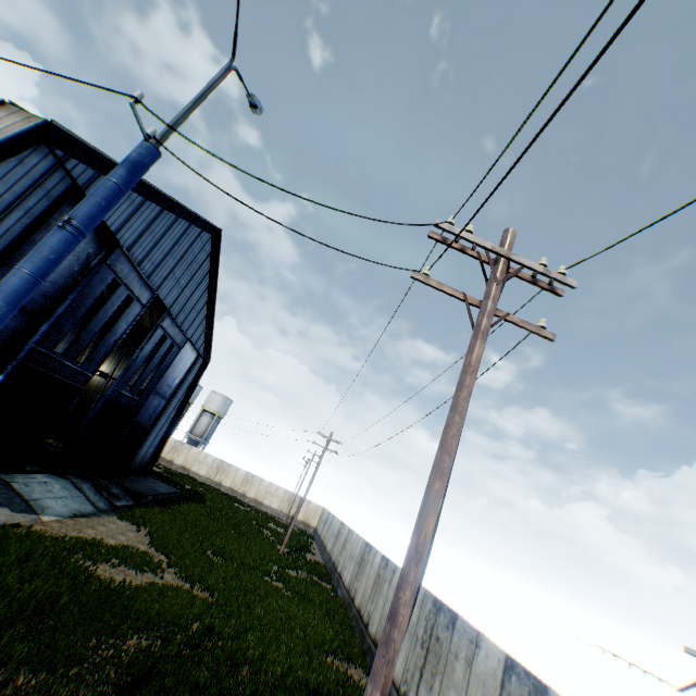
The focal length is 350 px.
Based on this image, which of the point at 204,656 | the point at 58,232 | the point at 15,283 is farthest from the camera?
the point at 204,656

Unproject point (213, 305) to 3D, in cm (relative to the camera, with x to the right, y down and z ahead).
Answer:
(-1074, -344, 2783)

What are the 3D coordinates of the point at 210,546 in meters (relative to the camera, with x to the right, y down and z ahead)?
(-7.46, 10.76, 18.86)

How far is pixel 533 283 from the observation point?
5.55 metres

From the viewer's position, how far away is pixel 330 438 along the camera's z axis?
95.7 feet

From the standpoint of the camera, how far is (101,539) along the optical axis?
551 inches

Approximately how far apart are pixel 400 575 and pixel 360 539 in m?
21.8

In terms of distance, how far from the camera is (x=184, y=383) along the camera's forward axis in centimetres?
2966

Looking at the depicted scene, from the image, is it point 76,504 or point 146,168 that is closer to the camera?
point 146,168

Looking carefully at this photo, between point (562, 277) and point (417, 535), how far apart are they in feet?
14.1

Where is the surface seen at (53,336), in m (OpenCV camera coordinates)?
(-12.28, -0.48, 14.52)

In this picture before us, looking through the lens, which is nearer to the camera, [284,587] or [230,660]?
[230,660]

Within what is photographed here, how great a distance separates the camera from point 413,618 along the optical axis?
12.0m

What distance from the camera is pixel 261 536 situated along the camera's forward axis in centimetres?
2794

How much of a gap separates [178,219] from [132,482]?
60.9 feet

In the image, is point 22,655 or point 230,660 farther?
point 230,660

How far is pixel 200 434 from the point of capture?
5584cm

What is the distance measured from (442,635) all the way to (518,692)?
3.55 meters

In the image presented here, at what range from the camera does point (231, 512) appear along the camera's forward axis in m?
33.6

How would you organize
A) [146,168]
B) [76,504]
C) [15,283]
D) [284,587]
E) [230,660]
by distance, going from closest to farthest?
[15,283], [146,168], [230,660], [76,504], [284,587]

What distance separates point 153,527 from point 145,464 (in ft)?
41.9

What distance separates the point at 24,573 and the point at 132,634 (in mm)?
3151

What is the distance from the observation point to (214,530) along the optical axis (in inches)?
950
